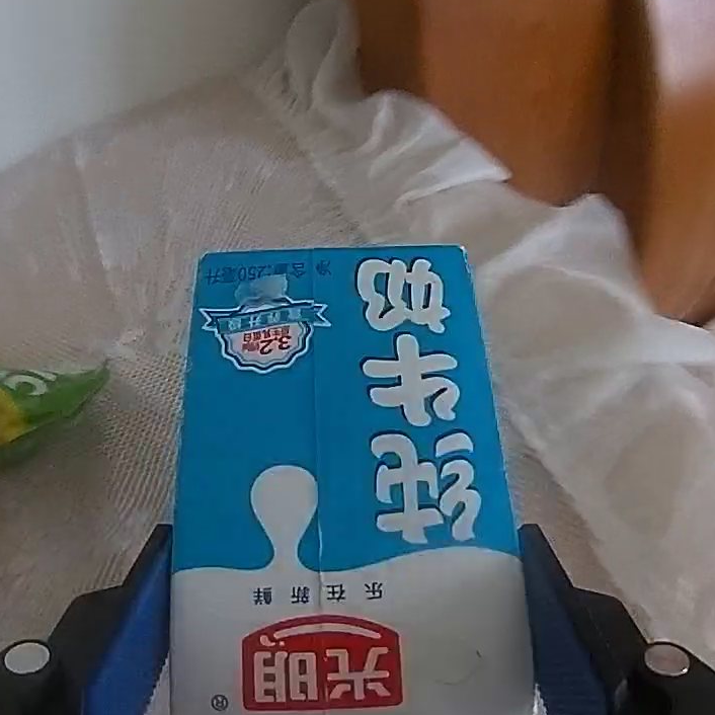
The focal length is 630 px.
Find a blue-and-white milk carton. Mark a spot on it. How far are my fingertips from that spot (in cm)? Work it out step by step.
Where the fingertips would meet: at (350, 552), depth ~ 12.9 cm
Blue-and-white milk carton: at (335, 484), depth ~ 10.0 cm
Ahead = object depth - fingertip depth = 10.0 - 12.9 = -2.9 cm
Right of the fingertips ~ -0.3 cm
Down from the fingertips ~ -2.0 cm
Total distance = sqrt(ahead**2 + right**2 + down**2) = sqrt((-2.9)**2 + (-0.3)**2 + (-2.0)**2) = 3.5 cm
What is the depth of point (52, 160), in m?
0.308
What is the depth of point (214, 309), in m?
0.120
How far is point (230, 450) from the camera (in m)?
0.104
